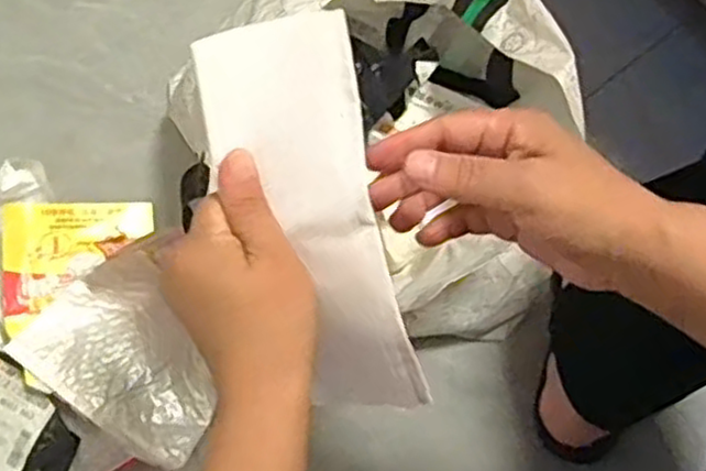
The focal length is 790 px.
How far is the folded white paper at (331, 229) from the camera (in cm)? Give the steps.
Opposite edges: (273, 18), (359, 406)
Actual size: about 19.4 cm
Apparent size = sqrt((359 - 273)^2 + (406 - 18)^2) = 397 px
Distance = focal length * actual size / apparent size = 790 * 19.4 / 397 = 38.6 cm
